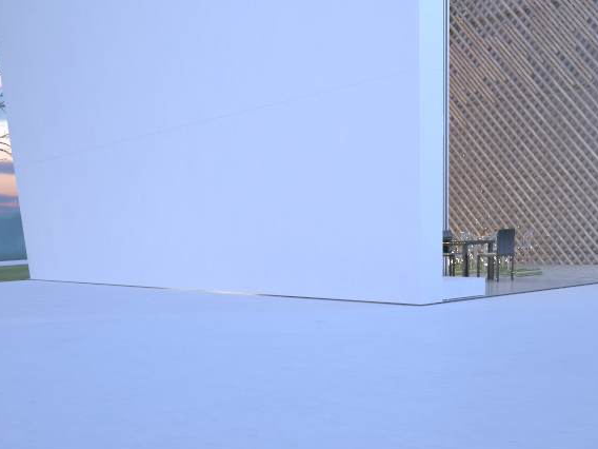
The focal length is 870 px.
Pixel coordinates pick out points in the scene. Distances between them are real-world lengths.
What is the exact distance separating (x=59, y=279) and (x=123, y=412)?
8683 mm

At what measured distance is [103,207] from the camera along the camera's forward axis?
32.1ft

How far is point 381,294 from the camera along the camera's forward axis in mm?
6085

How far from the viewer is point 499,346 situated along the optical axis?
3.81 m

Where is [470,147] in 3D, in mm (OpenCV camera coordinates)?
(1896, -791, 10360)

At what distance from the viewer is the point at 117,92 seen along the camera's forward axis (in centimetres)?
926

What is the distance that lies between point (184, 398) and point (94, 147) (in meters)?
7.23

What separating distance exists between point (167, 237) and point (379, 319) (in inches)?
156

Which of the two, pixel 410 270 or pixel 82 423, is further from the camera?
pixel 410 270

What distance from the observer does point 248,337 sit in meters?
4.56

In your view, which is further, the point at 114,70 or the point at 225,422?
the point at 114,70

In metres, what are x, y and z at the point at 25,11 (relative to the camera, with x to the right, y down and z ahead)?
(-3.04, -2.22, 11.02)

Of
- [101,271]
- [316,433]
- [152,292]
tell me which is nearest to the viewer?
[316,433]

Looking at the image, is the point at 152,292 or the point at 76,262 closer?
the point at 152,292

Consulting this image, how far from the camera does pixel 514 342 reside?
3.91 metres

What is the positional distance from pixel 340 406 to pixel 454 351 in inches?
45.7

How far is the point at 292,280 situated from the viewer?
6959 mm

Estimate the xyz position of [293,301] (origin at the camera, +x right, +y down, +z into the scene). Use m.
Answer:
(-0.04, 0.56, 6.56)

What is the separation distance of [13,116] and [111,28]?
3.13 m

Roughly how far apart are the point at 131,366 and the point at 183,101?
15.4 feet

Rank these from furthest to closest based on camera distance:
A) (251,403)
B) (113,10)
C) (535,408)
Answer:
(113,10) > (251,403) > (535,408)

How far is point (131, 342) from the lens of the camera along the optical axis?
182 inches

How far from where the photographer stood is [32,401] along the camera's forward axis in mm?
3053
